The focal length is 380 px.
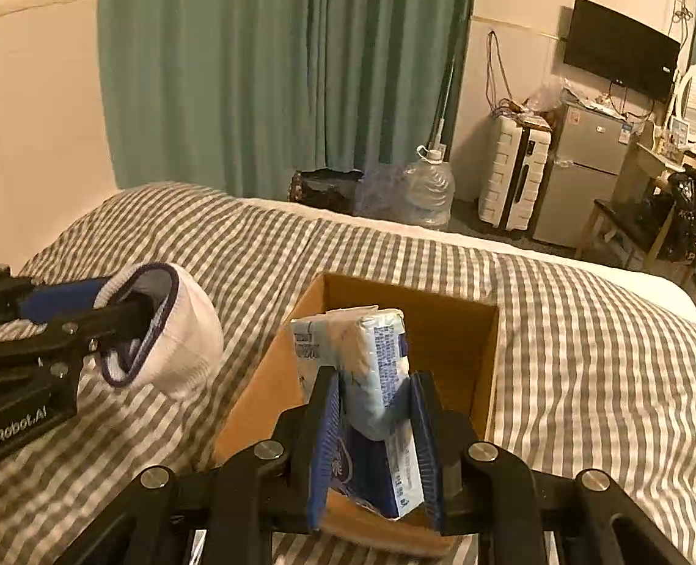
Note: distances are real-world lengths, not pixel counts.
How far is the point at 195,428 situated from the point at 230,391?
0.197 feet

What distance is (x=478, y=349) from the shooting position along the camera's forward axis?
37.2cm

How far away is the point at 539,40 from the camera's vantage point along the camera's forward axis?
1.612 metres

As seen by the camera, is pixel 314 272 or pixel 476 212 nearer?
pixel 314 272

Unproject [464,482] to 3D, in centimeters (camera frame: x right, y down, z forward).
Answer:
(2.6, 4.5, 7.4)

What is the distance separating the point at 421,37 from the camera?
1871 millimetres

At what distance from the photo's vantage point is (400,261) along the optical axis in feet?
1.767

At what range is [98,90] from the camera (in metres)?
0.704

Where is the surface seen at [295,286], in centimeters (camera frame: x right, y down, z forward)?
(-7.3, 0.6, 51.9)

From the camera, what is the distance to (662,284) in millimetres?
652

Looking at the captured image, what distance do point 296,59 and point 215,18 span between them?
89.7 cm

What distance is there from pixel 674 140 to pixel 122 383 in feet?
8.375

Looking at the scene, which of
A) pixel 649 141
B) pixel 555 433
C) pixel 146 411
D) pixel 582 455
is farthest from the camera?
pixel 649 141

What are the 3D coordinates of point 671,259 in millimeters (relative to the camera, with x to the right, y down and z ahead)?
(1253, -88, 1064)

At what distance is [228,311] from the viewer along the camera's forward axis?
481 mm

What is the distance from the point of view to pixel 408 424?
0.121 metres

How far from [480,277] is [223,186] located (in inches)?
52.55

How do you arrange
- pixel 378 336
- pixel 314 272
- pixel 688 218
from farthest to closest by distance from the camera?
pixel 688 218
pixel 314 272
pixel 378 336

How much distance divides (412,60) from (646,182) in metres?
1.595

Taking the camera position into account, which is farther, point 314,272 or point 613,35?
point 613,35

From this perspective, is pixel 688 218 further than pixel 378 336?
Yes

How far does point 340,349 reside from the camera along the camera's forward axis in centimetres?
12.3

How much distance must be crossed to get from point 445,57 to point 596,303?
6.795 ft
